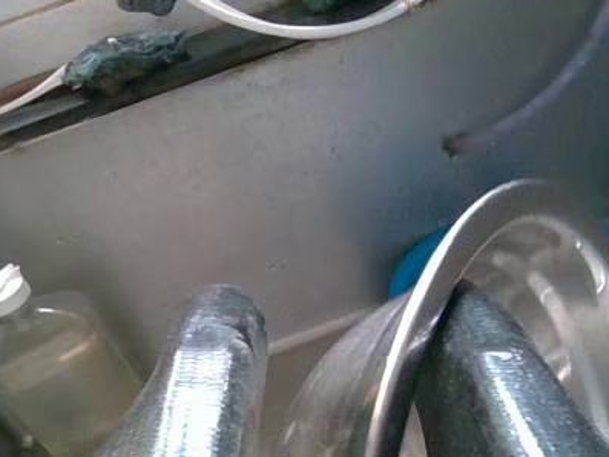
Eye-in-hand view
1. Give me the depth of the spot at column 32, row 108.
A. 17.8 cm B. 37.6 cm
B.
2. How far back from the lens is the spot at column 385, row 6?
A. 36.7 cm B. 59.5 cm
A.
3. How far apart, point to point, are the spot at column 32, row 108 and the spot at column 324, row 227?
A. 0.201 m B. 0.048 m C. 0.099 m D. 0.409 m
A.
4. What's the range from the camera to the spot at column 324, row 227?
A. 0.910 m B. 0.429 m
B.
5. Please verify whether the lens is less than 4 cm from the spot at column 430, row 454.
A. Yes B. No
B.
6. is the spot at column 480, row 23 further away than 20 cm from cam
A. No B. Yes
B.
